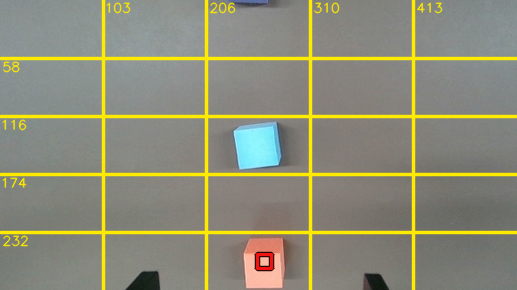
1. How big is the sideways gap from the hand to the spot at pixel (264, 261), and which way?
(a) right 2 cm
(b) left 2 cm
(b) left 2 cm
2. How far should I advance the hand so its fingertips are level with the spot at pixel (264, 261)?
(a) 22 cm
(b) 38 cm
(b) 38 cm
